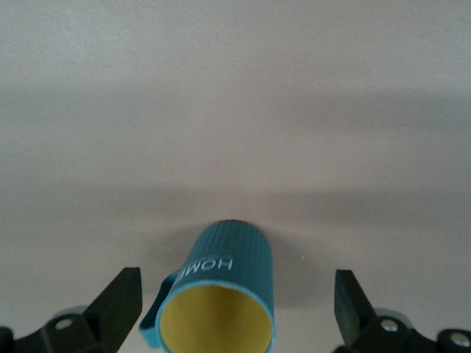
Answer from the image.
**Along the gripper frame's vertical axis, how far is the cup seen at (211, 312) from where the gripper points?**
The gripper should go 95 mm down.

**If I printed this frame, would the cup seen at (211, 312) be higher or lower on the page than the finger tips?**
The cup seen at (211, 312) is lower in the frame.

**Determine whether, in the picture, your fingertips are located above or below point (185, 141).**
In the picture, the fingertips are below point (185, 141).

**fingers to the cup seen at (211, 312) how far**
About 157 mm from the cup seen at (211, 312).

